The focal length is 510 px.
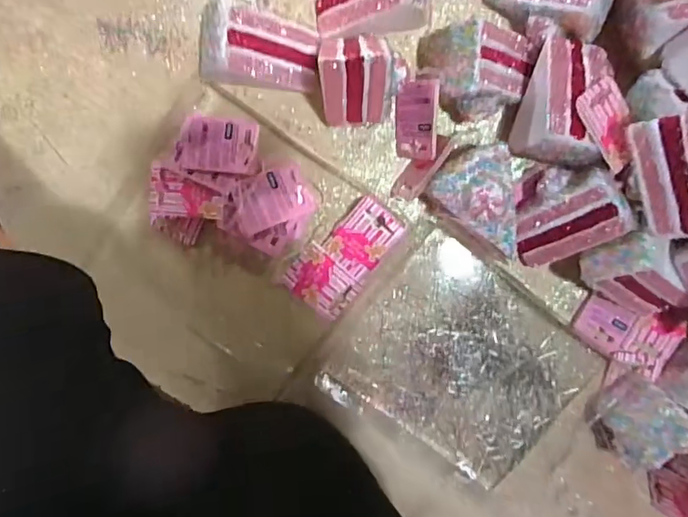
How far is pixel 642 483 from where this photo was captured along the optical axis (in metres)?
0.468

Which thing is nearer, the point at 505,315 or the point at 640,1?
the point at 640,1

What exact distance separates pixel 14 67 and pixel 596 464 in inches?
23.79

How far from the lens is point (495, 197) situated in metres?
0.363

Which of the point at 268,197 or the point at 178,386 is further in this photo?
the point at 178,386

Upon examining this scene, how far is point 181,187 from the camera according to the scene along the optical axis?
41.2cm

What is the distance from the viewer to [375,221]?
41.6 cm

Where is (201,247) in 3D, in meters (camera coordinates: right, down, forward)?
(-0.122, -0.010, 0.437)

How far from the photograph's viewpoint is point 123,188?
43.0 centimetres

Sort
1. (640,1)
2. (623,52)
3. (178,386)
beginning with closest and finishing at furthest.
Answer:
(640,1) → (623,52) → (178,386)

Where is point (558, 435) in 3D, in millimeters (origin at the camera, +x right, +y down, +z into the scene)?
(194, 160, 462)

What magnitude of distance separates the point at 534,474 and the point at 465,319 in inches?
6.33

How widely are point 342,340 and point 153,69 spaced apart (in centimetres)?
27.5

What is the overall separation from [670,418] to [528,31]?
12.63 inches

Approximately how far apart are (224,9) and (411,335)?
0.956 ft

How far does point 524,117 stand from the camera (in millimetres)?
395

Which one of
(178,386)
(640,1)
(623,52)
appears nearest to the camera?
(640,1)

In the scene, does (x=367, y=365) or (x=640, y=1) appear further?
(x=367, y=365)

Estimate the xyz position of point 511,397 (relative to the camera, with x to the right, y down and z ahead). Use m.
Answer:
(0.150, 0.124, 0.455)

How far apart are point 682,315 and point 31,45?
584mm

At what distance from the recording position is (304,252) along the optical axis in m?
0.432

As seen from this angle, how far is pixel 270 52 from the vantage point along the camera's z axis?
0.382 metres

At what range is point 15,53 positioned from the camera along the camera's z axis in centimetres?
41.0
